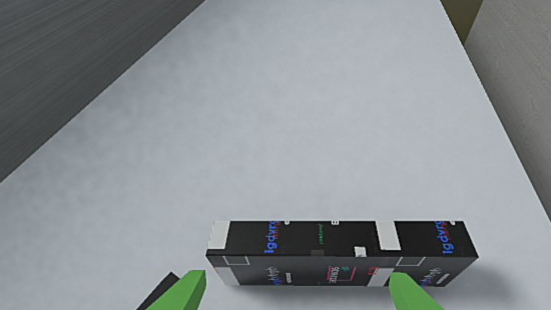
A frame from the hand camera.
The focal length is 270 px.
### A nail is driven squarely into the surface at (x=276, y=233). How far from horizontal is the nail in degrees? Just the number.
90

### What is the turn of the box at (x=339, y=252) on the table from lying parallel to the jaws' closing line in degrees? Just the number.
0

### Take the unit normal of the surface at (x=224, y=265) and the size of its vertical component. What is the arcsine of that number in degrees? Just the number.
0

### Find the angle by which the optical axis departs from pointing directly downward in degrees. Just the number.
41

